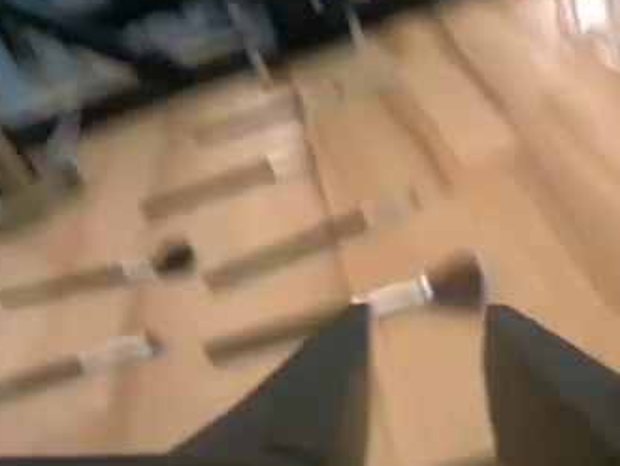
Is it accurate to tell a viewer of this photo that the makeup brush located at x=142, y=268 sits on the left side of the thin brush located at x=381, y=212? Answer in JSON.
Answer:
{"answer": "yes"}
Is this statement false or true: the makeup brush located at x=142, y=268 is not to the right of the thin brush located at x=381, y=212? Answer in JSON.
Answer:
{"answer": "true"}
